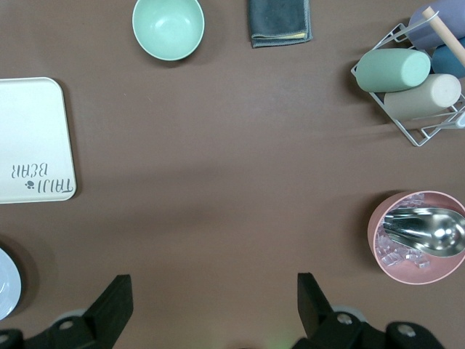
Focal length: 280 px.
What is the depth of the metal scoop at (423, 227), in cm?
59.3
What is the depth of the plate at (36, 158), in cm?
61.7
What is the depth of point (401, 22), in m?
0.58
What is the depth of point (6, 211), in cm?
64.2
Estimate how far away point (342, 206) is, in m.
0.64
